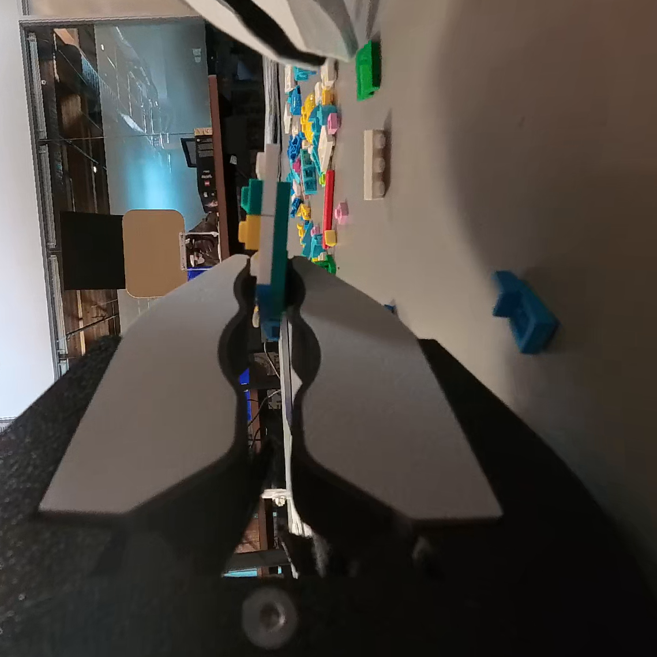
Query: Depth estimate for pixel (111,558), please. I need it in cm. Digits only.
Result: 5.9
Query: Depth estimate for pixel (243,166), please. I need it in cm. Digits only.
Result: 173.1
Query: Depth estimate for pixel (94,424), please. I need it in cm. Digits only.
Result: 7.3
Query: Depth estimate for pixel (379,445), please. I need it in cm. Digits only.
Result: 7.7
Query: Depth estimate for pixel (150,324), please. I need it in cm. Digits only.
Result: 9.4
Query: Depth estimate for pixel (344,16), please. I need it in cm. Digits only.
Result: 15.8
